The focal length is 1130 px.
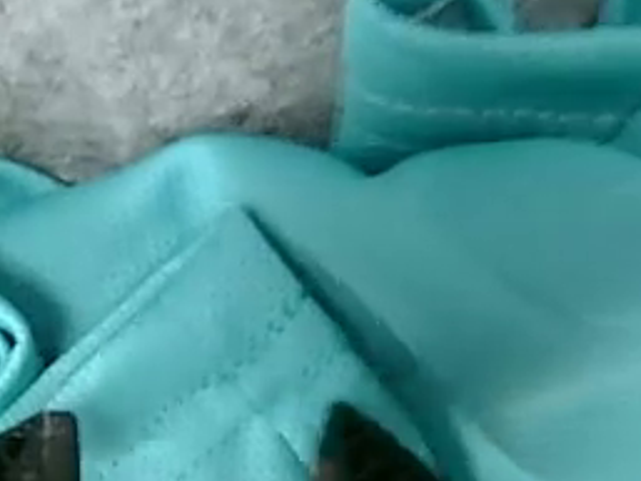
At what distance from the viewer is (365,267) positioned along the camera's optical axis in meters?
0.129

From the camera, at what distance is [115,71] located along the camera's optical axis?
13.4cm

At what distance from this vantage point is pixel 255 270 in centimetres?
12.8

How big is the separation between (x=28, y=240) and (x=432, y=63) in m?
0.051

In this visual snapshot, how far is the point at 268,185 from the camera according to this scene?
0.128 meters

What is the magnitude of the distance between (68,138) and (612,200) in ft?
0.207

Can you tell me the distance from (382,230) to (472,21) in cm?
2.5

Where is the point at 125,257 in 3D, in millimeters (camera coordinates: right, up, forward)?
(-23, -2, 132)

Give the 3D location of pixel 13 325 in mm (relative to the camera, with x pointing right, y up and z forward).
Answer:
(-35, -10, 128)

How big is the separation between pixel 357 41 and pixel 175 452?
5.2 cm

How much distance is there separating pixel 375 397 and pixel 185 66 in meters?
0.045

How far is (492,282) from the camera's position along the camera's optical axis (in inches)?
5.09

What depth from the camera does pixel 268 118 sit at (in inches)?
5.51

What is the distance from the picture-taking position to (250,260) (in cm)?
12.8

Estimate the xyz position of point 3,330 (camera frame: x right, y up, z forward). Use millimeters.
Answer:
(-37, -11, 130)

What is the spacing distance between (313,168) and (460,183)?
0.052ft

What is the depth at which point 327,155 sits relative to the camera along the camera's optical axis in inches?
5.16

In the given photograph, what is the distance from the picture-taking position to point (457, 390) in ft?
0.430
